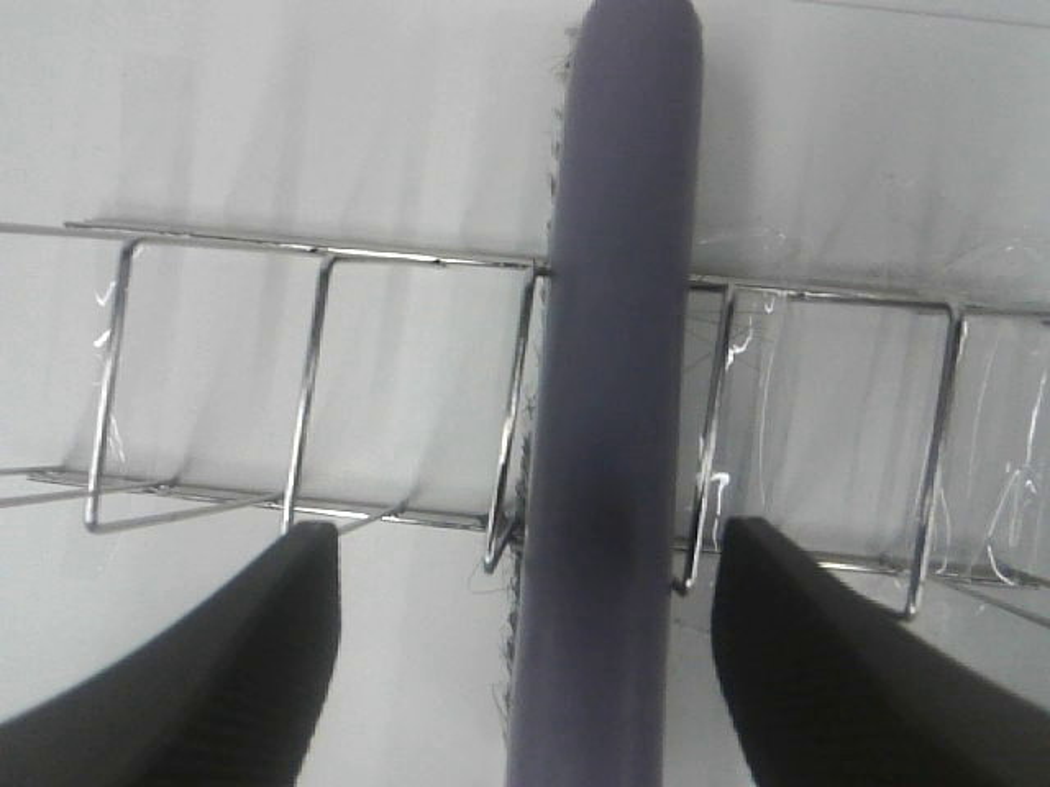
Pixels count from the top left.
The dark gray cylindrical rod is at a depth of 147 mm.
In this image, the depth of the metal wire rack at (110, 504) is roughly 260 mm.
